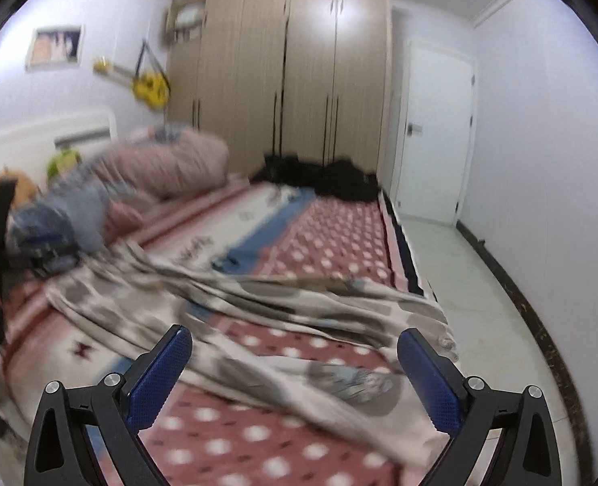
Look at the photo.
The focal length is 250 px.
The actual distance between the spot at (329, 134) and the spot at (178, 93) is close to 1.6 m.
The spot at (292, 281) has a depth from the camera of 0.4 m.
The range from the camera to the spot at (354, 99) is 1.7 m.
